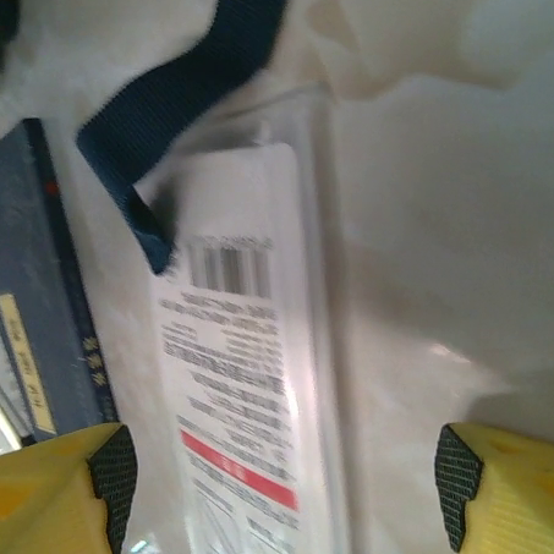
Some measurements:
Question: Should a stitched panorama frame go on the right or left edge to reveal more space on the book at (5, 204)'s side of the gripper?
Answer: left

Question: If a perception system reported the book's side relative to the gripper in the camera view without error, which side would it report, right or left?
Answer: left

